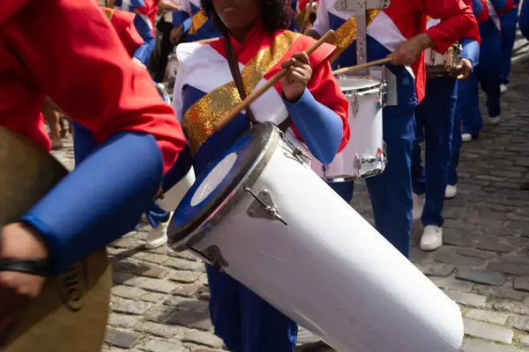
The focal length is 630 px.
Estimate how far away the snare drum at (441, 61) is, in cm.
373.0
